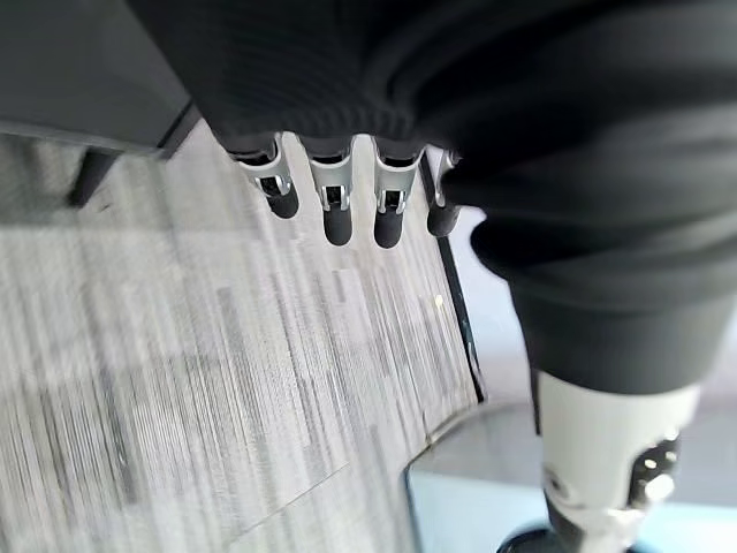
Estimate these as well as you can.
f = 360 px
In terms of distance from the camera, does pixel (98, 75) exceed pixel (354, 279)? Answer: No.
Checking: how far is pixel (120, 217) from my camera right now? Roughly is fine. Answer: 61 centimetres.
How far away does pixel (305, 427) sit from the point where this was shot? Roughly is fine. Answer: 78 centimetres.
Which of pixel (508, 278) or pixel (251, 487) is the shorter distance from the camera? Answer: Pixel (508, 278).
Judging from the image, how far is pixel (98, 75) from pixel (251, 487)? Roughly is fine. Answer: 66 centimetres.
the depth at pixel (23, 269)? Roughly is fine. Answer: 50 centimetres.
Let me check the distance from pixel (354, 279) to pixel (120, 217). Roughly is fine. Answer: 53 centimetres.
